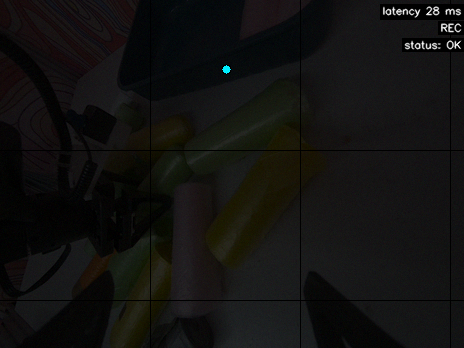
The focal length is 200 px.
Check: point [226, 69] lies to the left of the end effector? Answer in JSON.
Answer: {"result": false}
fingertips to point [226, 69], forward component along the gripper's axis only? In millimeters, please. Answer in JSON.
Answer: {"result_mm": 240}
